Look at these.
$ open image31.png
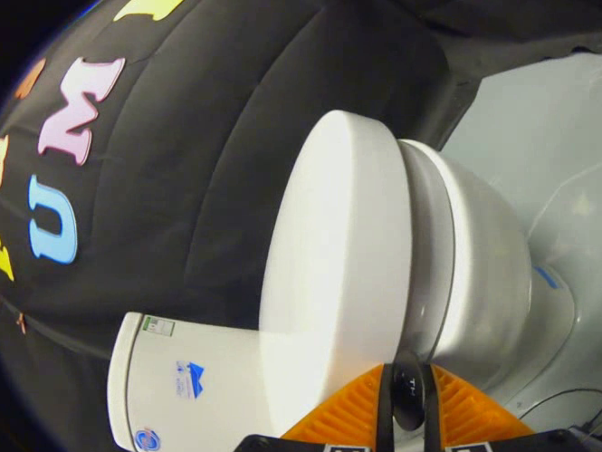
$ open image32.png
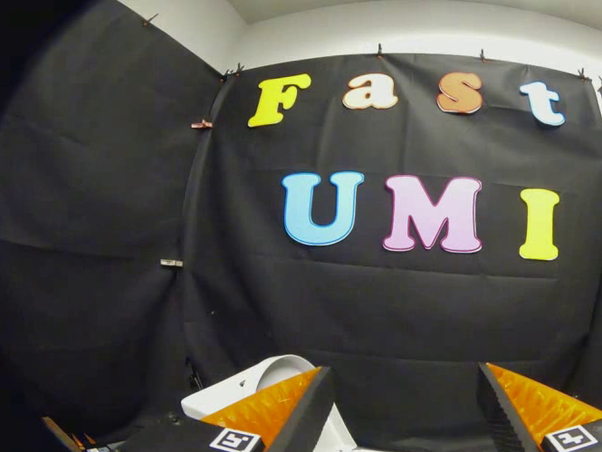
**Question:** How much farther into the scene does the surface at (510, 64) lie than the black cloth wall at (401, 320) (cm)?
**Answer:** approx. 20cm

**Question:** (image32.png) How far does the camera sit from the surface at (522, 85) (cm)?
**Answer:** approx. 109cm

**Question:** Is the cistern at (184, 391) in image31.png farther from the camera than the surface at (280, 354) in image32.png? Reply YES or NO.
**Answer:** NO

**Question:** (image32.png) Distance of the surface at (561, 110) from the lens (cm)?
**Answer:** approx. 97cm

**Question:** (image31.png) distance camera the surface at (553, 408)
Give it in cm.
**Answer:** approx. 22cm

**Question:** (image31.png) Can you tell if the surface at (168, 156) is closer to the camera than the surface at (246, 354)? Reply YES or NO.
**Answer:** NO

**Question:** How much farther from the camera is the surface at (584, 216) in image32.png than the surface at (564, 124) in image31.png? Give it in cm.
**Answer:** 43cm

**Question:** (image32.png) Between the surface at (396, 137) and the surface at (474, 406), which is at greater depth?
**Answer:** the surface at (396, 137)

